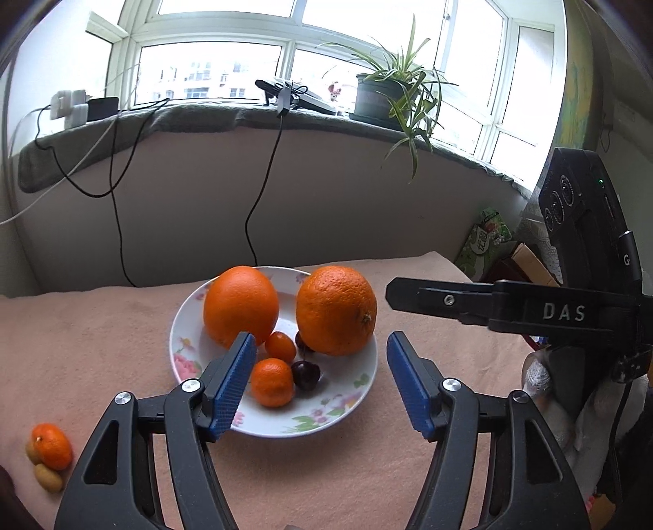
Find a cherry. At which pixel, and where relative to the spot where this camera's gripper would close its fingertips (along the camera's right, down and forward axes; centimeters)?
[305,374], offset (-1.3, 4.6, 5.6)

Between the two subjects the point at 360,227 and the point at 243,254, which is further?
the point at 360,227

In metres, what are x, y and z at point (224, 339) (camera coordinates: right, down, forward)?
(-0.076, 0.053, 0.181)

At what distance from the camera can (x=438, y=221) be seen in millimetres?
619

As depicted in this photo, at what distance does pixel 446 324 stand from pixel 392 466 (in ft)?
0.66

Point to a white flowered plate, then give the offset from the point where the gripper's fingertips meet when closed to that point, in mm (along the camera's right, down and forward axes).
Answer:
(355, 391), offset (26, 57, 44)

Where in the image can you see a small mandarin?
(51,445)

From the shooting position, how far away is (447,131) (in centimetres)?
135.4

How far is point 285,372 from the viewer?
17.1 centimetres

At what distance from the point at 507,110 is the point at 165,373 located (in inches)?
92.25

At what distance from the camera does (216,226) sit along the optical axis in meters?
0.38

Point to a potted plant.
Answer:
(380, 98)

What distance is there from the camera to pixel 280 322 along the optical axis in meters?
0.25

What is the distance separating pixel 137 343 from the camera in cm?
18.8

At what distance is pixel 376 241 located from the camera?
1.842 ft

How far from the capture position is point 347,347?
6.84 inches

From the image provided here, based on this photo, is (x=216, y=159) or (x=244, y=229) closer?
(x=216, y=159)

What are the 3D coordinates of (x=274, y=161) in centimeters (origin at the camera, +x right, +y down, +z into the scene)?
(-7.3, -17.2, 36.1)

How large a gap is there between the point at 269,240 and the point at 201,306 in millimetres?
240

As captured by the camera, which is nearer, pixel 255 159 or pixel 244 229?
pixel 255 159

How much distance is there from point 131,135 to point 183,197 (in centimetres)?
13.4
